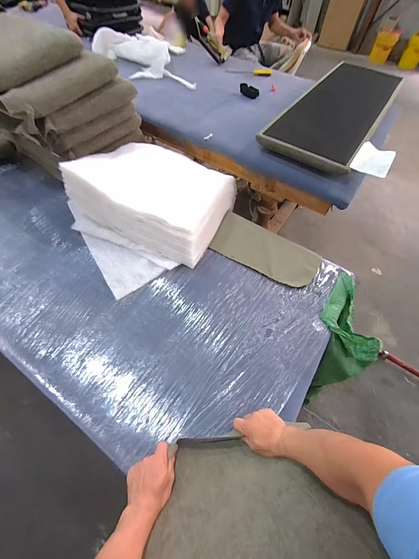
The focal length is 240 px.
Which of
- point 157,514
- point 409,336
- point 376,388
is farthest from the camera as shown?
point 409,336

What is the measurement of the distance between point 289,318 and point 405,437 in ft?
3.249

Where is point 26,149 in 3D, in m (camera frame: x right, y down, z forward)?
(-0.813, -0.580, 1.062)

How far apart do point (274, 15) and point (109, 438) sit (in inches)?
110.05

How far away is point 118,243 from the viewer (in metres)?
0.884

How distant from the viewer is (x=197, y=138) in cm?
113.3

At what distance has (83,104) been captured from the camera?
32.71 inches

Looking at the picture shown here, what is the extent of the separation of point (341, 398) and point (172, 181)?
1344 millimetres

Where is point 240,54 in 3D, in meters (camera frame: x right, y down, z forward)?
(0.231, -1.679, 1.781)

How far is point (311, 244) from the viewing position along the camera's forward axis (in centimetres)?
186.7

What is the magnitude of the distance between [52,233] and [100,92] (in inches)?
21.23

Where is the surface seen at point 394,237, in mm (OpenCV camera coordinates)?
(1324, -301, 1710)

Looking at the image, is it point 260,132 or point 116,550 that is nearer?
point 116,550

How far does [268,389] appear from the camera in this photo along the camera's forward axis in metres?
0.666

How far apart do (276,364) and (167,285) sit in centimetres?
42.9

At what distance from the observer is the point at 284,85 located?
139.8 cm

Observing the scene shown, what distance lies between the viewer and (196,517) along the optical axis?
0.433 metres

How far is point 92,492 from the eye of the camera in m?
1.161

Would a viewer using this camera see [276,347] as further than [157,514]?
Yes

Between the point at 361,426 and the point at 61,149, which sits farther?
the point at 361,426

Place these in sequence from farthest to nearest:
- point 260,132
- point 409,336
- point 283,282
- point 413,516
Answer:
point 409,336 > point 260,132 > point 283,282 > point 413,516

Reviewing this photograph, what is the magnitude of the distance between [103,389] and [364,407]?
1289 mm

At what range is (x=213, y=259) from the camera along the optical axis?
0.893 metres
